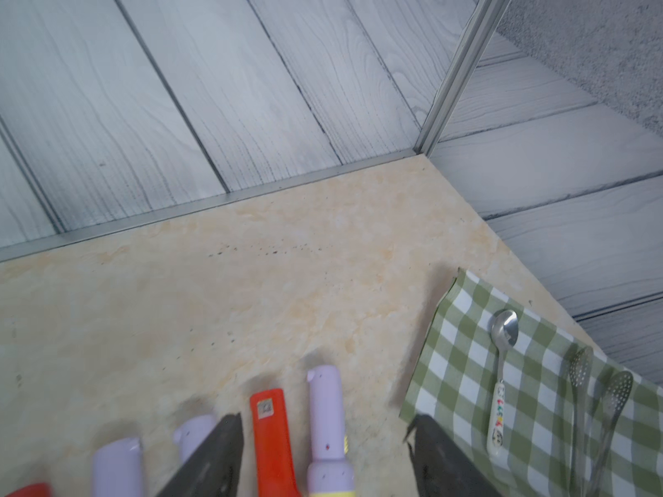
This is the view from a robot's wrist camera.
Compute the depth of the surface at (612, 433) in camera coordinates. Answer in mm. -> 346
How far from the camera would you say the surface at (66, 437) is in mm? -> 245
Find the depth of the surface at (32, 53). Answer in mm. -> 259
I'm wondering how far the surface at (612, 433) is from the surface at (384, 285). Answer in mm. -> 320
Next: the surface at (384, 285) or the surface at (255, 476), which is closer to the camera? -> surface at (255, 476)
